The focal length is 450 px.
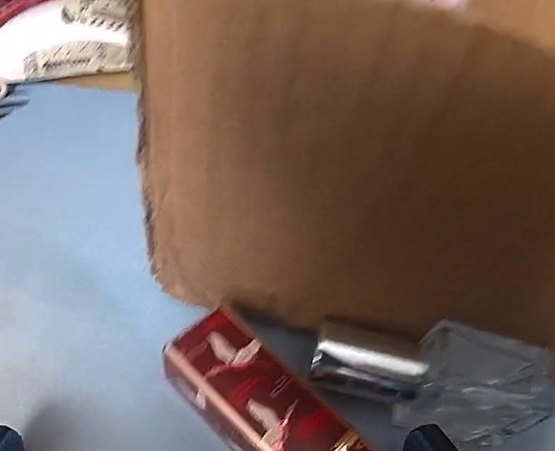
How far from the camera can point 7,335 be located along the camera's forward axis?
0.120 m

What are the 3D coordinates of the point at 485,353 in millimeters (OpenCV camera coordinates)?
(59, 33, 112)

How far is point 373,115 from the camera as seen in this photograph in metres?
0.074

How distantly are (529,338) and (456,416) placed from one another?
0.101 feet

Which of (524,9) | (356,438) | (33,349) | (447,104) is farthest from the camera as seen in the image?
(524,9)

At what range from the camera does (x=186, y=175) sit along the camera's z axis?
94 mm

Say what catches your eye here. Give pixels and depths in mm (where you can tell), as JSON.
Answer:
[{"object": "clear glass bottle", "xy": [475, 383]}, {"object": "red lipstick case", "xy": [286, 434], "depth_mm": 96}]

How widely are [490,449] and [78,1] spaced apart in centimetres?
28.7

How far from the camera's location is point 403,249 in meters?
0.097

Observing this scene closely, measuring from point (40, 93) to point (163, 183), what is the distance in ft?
0.540

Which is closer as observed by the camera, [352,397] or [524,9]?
[352,397]

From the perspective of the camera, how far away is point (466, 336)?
113mm

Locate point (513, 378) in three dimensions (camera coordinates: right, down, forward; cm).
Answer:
(6.9, 4.0, 11.0)

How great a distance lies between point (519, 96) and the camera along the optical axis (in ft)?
0.208

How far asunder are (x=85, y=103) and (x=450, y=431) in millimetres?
214

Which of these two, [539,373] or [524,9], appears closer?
[539,373]

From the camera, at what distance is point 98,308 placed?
13.3cm

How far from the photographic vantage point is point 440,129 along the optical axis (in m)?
0.072
